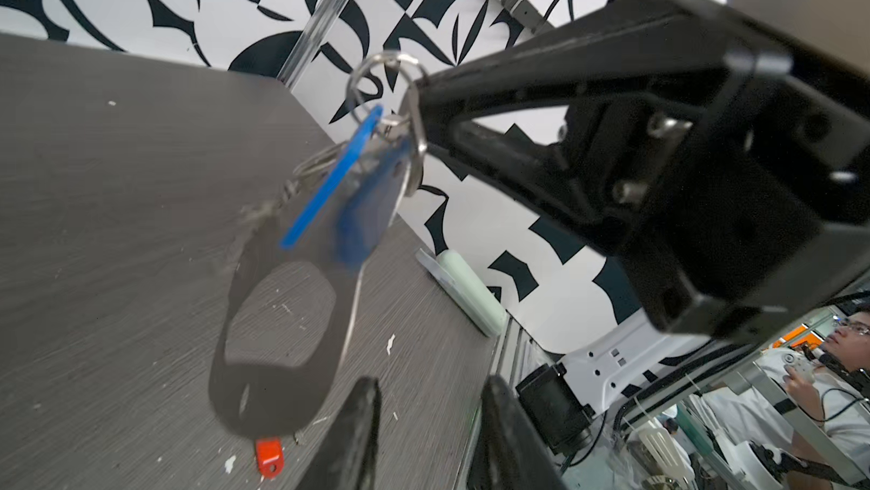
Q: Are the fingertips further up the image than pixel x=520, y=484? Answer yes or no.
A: Yes.
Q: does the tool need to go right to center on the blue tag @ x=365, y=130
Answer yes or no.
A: No.
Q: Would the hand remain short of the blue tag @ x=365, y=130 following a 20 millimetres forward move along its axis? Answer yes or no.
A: Yes.
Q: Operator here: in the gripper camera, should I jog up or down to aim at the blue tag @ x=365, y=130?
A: Up.
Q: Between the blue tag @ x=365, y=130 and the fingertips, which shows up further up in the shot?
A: The blue tag @ x=365, y=130.
